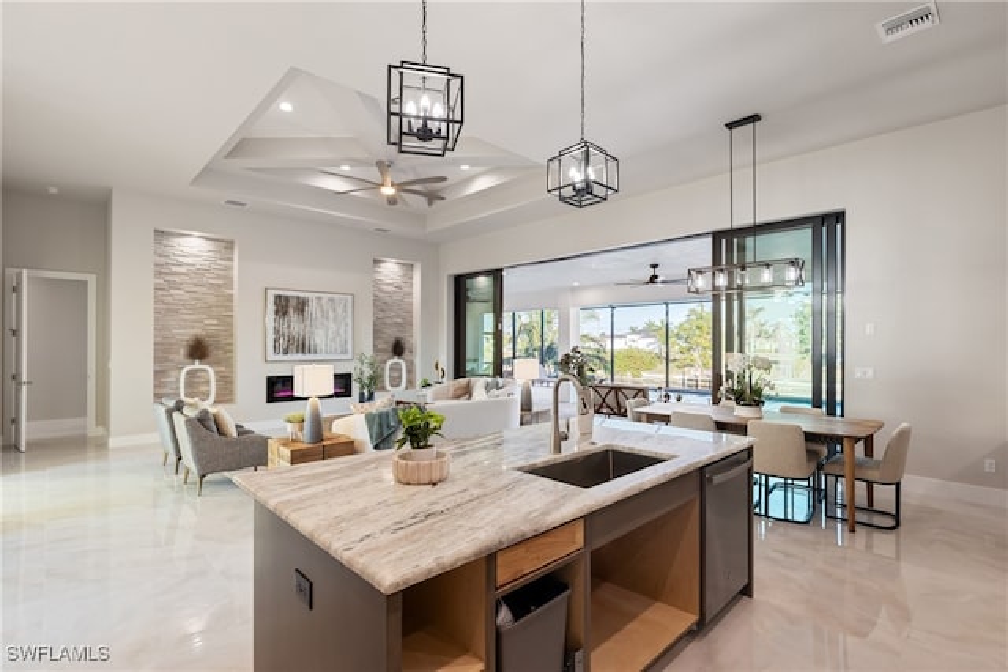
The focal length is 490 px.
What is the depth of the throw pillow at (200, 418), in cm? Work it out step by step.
Edge pixels: (181, 408), (219, 432)
Physical size ≈ 40.5 cm
Size in pixels = sqrt((219 - 181)^2 + (432 - 408)^2) = 45 px
Distance = focal length * physical size / size in pixels = 490 * 40.5 / 45 = 441.0 cm
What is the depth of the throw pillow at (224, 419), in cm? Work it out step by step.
Edge pixels: (215, 405), (232, 437)
Physical size ≈ 34.5 cm
Size in pixels = sqrt((232 - 215)^2 + (437 - 405)^2) = 36 px
Distance = focal length * physical size / size in pixels = 490 * 34.5 / 36 = 469.6 cm
